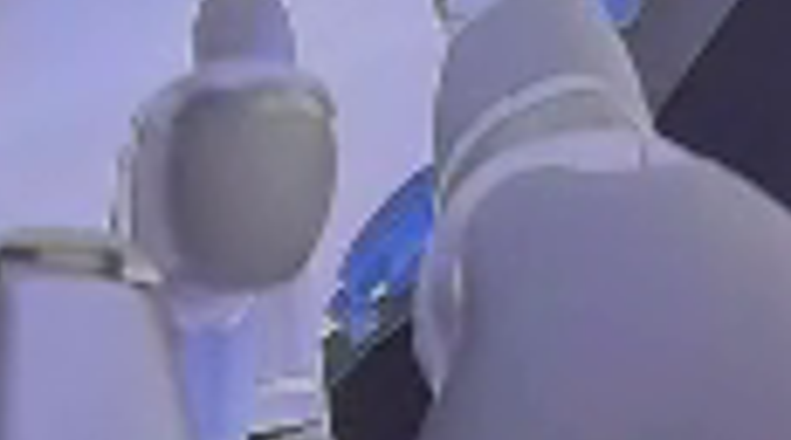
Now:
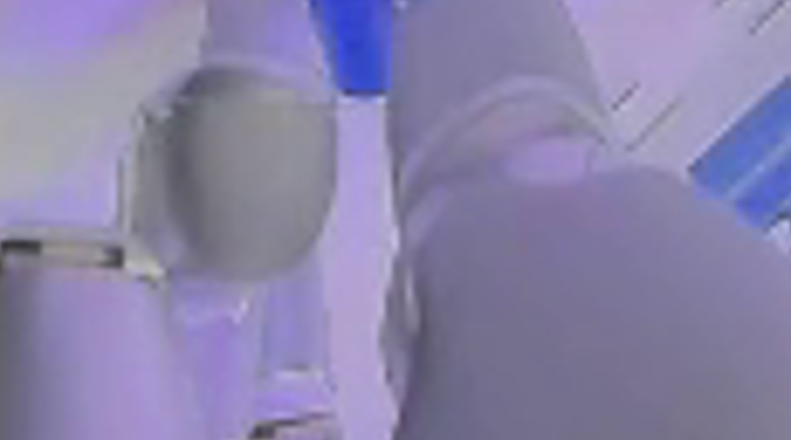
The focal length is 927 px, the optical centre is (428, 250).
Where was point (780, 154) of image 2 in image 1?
out of view
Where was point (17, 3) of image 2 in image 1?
out of view
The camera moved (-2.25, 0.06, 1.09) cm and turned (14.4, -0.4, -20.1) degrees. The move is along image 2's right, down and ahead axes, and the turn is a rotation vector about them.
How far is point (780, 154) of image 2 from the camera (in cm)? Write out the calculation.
Same point in image 1: out of view, so can't triangulate
Depth ~ 19.8 cm
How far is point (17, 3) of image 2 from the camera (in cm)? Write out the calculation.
Same point in image 1: out of view, so can't triangulate
Depth ~ 11.8 cm
